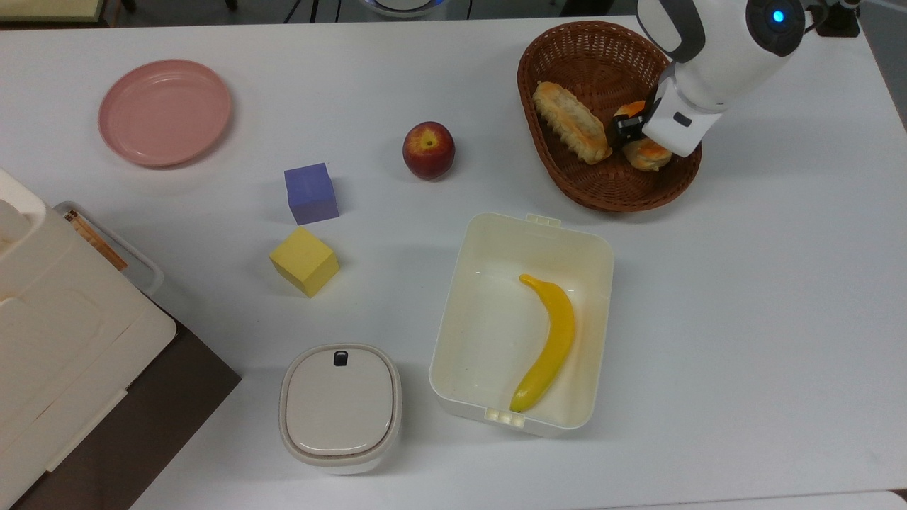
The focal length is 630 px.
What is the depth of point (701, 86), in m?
0.70
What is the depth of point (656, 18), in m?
0.68
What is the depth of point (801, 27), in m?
0.63
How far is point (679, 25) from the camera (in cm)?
66.3
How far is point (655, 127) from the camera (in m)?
0.75
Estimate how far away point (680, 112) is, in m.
0.75
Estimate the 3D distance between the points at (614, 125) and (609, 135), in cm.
4.0
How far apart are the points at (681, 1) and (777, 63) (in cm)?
11.6
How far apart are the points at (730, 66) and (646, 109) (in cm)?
18.4
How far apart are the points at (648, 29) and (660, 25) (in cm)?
2.2
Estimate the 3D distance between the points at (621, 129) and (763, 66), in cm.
23.5
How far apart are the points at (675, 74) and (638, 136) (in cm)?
15.3
